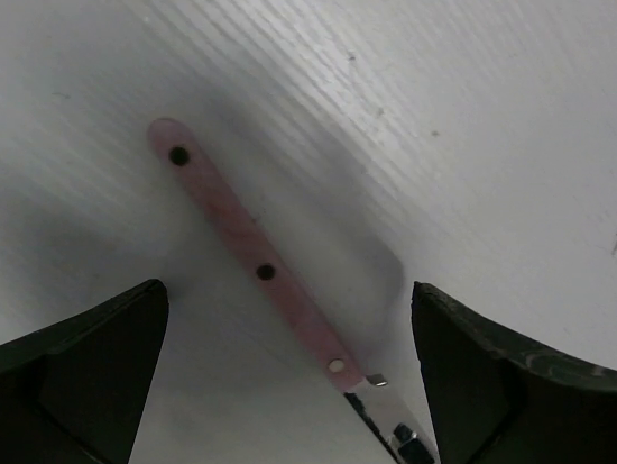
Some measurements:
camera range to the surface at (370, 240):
15.4 centimeters
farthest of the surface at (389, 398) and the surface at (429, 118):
the surface at (389, 398)
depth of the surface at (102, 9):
12.2 centimeters
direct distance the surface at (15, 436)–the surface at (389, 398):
13.7 centimeters
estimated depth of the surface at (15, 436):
7.1 centimeters
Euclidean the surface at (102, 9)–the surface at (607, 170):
17.3 centimeters
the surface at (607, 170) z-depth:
15.8 centimeters
